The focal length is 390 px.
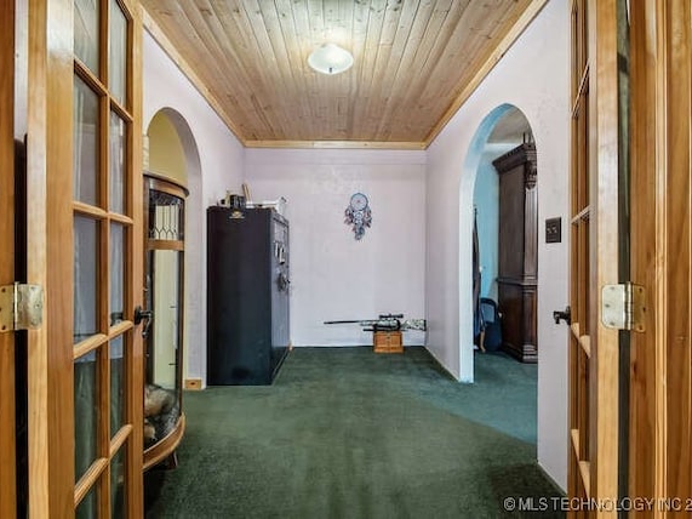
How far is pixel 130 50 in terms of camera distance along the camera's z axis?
1.30 m

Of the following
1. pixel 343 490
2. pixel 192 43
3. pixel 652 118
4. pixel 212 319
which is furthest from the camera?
pixel 212 319

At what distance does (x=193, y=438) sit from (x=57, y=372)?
5.99 feet

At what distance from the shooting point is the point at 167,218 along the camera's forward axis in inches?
79.1

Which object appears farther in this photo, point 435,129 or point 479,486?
point 435,129

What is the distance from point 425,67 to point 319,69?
832 millimetres

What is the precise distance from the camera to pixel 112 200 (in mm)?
1229

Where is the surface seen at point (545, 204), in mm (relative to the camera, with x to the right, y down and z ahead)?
(1039, -287, 2081)

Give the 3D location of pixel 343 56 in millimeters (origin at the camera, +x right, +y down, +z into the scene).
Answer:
(-19, -1344, 2598)

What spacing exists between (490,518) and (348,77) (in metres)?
2.98

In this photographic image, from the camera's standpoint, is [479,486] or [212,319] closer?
[479,486]

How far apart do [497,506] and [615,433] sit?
4.13 feet

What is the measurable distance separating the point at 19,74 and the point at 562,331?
2.20m

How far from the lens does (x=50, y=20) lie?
79cm

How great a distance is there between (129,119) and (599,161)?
1.36 m

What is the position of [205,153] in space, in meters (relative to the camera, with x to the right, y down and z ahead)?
(-1.22, -0.92, 3.36)

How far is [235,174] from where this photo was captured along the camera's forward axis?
4.39 meters

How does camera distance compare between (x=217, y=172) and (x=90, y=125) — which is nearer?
(x=90, y=125)

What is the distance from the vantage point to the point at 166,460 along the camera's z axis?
2.05 m

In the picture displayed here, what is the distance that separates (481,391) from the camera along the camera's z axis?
3319 mm

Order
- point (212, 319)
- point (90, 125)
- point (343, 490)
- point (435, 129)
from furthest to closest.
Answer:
1. point (435, 129)
2. point (212, 319)
3. point (343, 490)
4. point (90, 125)

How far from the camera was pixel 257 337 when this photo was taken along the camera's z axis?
347 centimetres

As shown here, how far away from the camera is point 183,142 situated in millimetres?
3135
